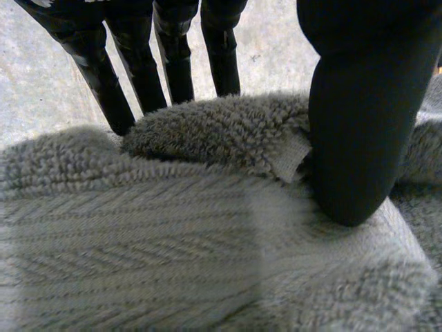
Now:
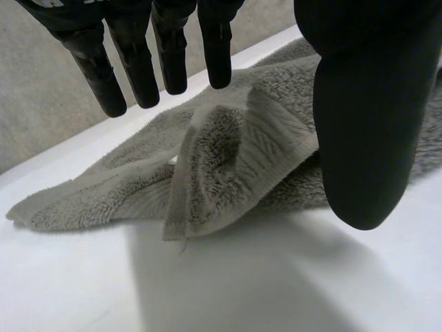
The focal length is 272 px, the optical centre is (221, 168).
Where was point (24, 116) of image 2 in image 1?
out of view
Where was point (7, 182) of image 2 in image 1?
out of view
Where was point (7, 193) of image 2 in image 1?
out of view
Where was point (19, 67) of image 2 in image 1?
out of view
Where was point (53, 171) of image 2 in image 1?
out of view
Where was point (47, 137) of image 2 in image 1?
out of view
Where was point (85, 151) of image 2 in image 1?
out of view
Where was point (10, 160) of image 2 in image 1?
out of view
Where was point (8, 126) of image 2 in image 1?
out of view
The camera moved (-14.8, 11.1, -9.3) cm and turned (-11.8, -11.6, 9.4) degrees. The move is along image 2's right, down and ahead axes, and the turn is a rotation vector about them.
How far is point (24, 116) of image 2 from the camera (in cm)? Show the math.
In image 1: out of view, so can't triangulate
Depth ≈ 54.6 cm
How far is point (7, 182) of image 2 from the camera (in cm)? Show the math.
In image 1: out of view, so can't triangulate
Depth ≈ 47.9 cm
